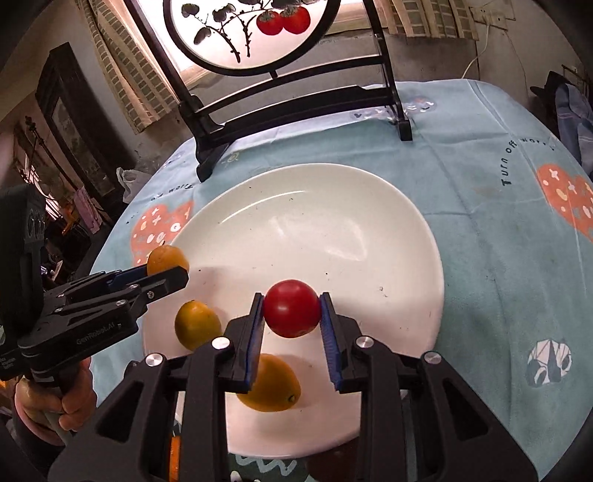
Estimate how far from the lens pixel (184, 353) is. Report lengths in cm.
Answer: 17.0 cm, roughly.
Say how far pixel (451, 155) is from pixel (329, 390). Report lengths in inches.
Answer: Roughly 10.4 in in a straight line.
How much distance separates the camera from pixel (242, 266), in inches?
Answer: It's about 8.4 in away.
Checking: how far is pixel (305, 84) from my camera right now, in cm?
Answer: Around 79.2 cm.
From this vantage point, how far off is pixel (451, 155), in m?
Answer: That's 0.204 m.
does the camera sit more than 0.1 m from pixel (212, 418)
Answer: No
